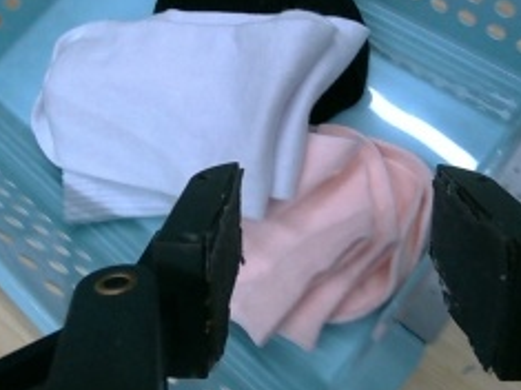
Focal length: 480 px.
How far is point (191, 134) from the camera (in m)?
0.216
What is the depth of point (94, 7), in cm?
29.2
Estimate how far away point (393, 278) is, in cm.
18.8
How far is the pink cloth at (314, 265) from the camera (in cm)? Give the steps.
True size ≈ 10.4 cm
Opposite edges: (258, 344), (400, 148)
Apparent size = √((400 − 258)² + (344 − 148)²) = 242 px
Depth = focal length × true size / apparent size = 480 × 10.4 / 242 = 20.6 cm
